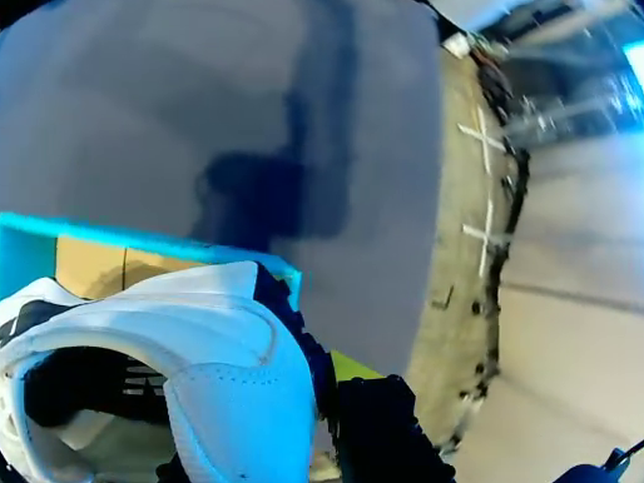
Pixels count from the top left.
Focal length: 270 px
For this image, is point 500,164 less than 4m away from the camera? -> Yes
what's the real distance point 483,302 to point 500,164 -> 0.92m
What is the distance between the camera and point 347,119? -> 0.37m
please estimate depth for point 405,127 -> 0.39m
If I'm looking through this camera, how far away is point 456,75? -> 1.37m
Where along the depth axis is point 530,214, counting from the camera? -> 1.28m
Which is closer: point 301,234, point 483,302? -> Point 301,234
